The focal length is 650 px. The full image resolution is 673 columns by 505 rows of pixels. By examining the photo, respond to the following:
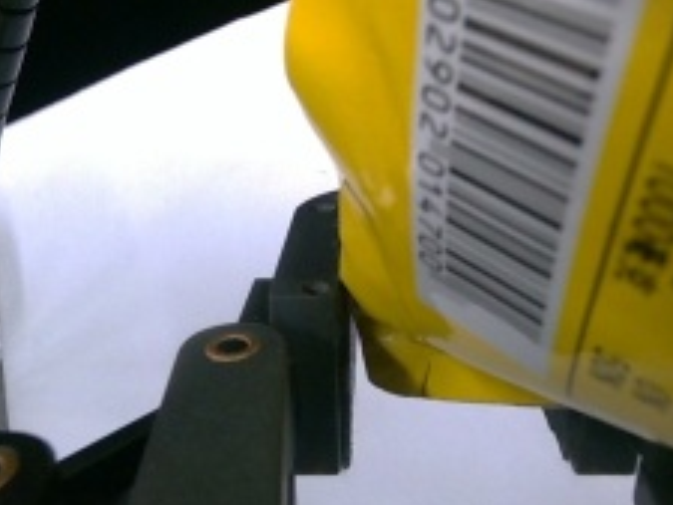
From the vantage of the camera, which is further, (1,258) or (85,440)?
(1,258)

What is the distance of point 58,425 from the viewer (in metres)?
0.259

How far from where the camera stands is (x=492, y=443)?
206 millimetres

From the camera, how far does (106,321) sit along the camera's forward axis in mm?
287

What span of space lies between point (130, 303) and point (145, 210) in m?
0.058

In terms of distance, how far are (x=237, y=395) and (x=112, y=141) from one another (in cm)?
34.1

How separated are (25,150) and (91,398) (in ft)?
0.656

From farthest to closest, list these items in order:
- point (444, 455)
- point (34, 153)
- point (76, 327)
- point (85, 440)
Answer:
1. point (34, 153)
2. point (76, 327)
3. point (85, 440)
4. point (444, 455)

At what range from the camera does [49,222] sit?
34.3cm

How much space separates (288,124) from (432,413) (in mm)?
183

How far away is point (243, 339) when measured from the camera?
0.076 meters

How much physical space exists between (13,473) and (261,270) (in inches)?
8.74

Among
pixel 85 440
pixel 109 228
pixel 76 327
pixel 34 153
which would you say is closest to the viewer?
pixel 85 440

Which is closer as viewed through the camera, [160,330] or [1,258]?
[160,330]

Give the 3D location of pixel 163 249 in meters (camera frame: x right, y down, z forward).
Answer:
(-0.079, -0.002, 0.307)

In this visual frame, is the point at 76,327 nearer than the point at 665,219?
No

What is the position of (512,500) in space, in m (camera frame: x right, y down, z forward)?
(0.053, 0.073, 0.193)

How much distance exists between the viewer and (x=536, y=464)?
19.8 centimetres

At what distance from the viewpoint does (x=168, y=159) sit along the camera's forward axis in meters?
0.351

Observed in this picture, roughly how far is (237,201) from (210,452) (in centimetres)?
26.1

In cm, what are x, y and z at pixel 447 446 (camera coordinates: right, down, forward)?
(3.6, 6.2, 21.0)

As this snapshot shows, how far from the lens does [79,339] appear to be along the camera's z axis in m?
0.285

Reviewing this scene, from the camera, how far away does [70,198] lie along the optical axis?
0.353 meters
